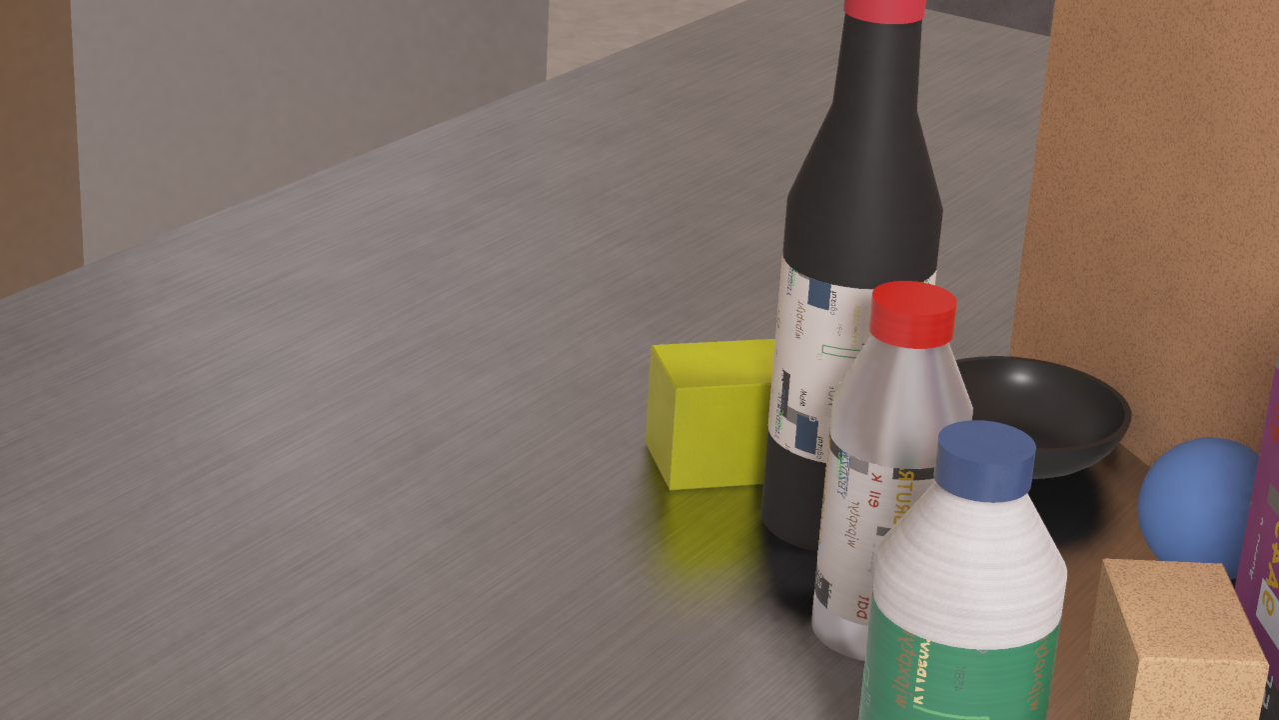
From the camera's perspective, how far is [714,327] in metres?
1.13

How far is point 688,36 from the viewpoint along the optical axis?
61.14 inches

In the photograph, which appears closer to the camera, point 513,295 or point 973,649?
point 973,649

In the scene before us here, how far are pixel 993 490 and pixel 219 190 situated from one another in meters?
1.42

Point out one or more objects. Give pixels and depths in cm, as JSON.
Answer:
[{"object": "ball", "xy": [1199, 502], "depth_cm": 89.5}]

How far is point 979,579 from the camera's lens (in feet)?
2.33

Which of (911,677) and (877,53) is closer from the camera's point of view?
(911,677)

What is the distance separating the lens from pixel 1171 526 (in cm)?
90.2

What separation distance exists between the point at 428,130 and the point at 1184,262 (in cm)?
52.9

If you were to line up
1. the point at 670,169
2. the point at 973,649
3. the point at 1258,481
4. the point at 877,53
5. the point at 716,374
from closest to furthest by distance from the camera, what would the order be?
the point at 973,649, the point at 1258,481, the point at 877,53, the point at 716,374, the point at 670,169

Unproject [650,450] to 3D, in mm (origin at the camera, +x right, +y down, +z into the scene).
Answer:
(5, 39, 1000)

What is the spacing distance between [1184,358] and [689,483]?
0.21 meters

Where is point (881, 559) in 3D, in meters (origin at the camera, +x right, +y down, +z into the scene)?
(0.076, 0.062, 0.732)

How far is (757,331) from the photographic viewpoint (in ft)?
3.69

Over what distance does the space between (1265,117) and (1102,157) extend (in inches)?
4.64

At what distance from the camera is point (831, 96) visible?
145.4 centimetres

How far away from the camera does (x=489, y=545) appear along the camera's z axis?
0.92 metres

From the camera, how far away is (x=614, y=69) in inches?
58.29
